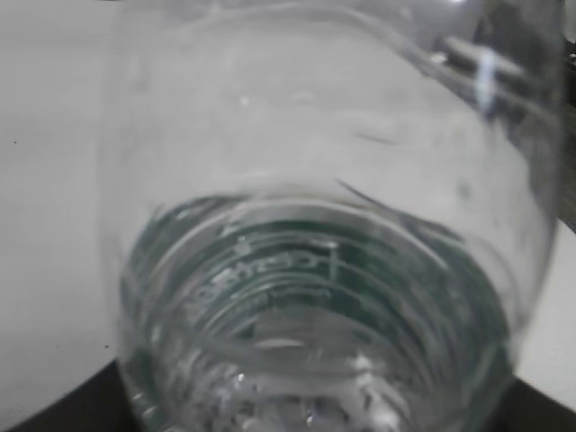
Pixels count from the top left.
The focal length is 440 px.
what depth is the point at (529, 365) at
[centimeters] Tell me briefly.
The point at (529, 365) sits about 19.6 centimetres away.

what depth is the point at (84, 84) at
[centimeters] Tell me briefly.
The point at (84, 84) sits about 28.9 centimetres away.

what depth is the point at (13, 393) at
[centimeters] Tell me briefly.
The point at (13, 393) sits about 14.4 centimetres away.

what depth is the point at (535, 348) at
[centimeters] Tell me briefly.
The point at (535, 348) sits about 20.1 centimetres away.

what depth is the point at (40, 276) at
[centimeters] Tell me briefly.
The point at (40, 276) sits about 17.8 centimetres away.

